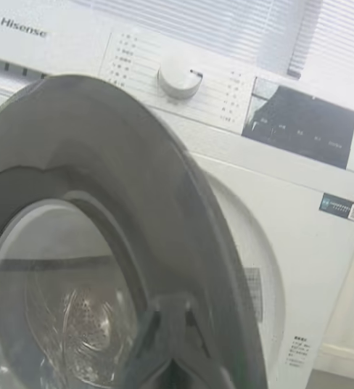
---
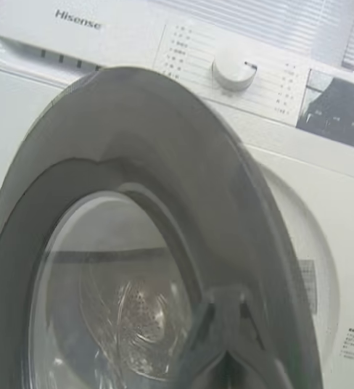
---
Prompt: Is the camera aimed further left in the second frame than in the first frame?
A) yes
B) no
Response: A

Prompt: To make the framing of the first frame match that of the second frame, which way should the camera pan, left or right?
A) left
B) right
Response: A

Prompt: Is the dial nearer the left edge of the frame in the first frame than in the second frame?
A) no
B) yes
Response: B

